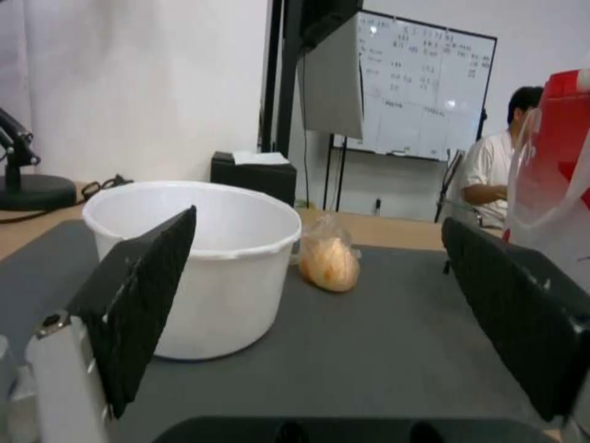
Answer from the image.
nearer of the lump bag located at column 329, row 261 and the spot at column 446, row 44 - The lump bag located at column 329, row 261.
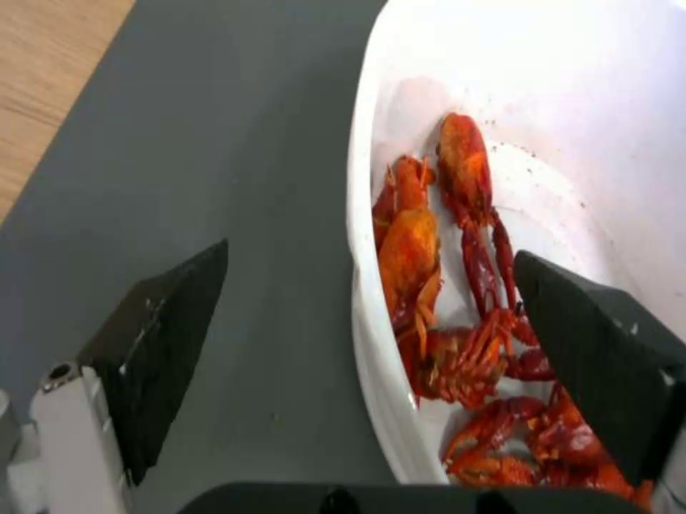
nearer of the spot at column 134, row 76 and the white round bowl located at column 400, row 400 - The white round bowl located at column 400, row 400.
